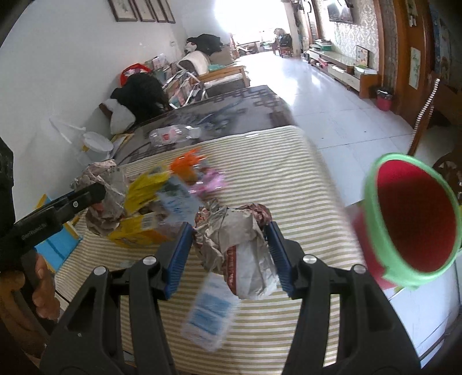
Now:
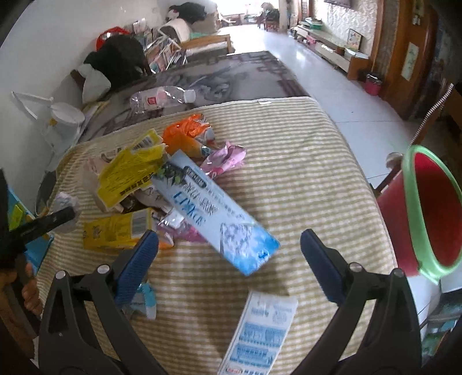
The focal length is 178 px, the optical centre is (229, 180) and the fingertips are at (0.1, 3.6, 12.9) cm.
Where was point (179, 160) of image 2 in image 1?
[175, 181]
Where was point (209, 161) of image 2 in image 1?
[199, 183]
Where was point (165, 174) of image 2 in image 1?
[166, 190]
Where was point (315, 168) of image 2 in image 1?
[284, 185]
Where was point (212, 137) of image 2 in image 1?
[206, 165]
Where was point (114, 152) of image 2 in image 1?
[136, 176]
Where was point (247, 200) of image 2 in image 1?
[225, 211]
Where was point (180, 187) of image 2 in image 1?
[174, 198]
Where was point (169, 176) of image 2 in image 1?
[168, 191]
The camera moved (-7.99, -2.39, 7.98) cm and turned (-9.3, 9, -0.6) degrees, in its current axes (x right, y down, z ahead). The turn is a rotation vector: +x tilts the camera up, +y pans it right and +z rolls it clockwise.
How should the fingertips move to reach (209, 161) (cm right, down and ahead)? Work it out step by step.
In image 1: (199, 183)
Lens distortion: small
Without the rotation = (199, 183) rotated by (9.3, -9, 0.6) degrees = (169, 153)
Shift in x = 169 - 209 = -40 px
Pixels from centre = 169 - 229 = -60 px
Depth = (focal length * move right - pixels from centre * move ahead) / shift = (178 * (-7.99) - (-60) * 7.98) / (-40) = (-1422.22 - (-478.8)) / (-40) = -943.42 / (-40) = 23.6 cm
Right of the camera = (x - centre x) * depth / focal length = (209 - 229) * 23.6 / 178 = -2.7 cm
Down from the camera = (y - centre y) * depth / focal length = (161 - 180) * 23.6 / 178 = -2.5 cm
From the fingertips = (right, down, depth) - fingertips = (-2.7, -2.5, 23.6) - (0.1, 3.6, 12.9) = (-2.8, -6.1, 10.7) cm
Would closing now pinch that exact spot? no
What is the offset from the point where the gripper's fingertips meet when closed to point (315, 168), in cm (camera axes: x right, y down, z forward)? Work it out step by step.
In image 1: (284, 185)
Lens distortion: too large to triangulate
Estimated depth ≈ 24.7 cm
Right of the camera ≈ 13.0 cm
Down from the camera ≈ -1.8 cm
From the fingertips = (right, down, depth) - fingertips = (13.0, -1.8, 24.7) - (0.1, 3.6, 12.9) = (12.9, -5.4, 11.8) cm
Would closing now pinch that exact spot? no
